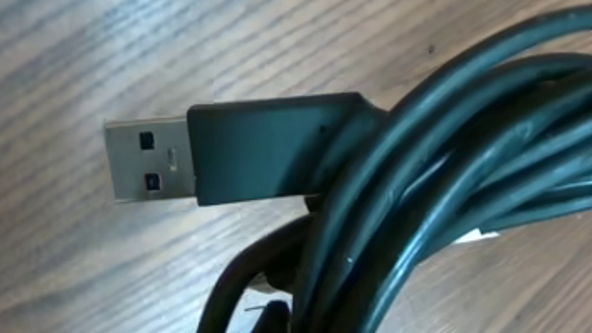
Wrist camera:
Give me the range from the camera to the spot at (x=323, y=61). Use centimeters. -> Relative to the camera, the spot at (x=323, y=61) sits at a depth of 26.6 centimeters.
Where along the depth axis is the spot at (x=577, y=258), counting from the camera? Use centimeters. -> The spot at (x=577, y=258) is at a depth of 35.4 centimeters.
Can you see whether the spot at (x=9, y=280) or the spot at (x=278, y=206) is farther from the camera? -> In this photo, of the spot at (x=9, y=280) and the spot at (x=278, y=206), the more distant one is the spot at (x=278, y=206).
depth of the spot at (x=239, y=98)
Use centimeters. -> The spot at (x=239, y=98) sits 25.4 centimeters from the camera.
Distance of the spot at (x=4, y=14) from the lens? Use centimeters. -> The spot at (x=4, y=14) lies at roughly 21.5 centimeters from the camera.
Find the depth of the spot at (x=130, y=47). Use centimeters. -> From where the picture was taken, the spot at (x=130, y=47) is about 23.3 centimeters away.
Q: distance between the spot at (x=9, y=280) and the spot at (x=239, y=98)? Use centimeters. -> The distance of the spot at (x=9, y=280) from the spot at (x=239, y=98) is about 12.3 centimeters.
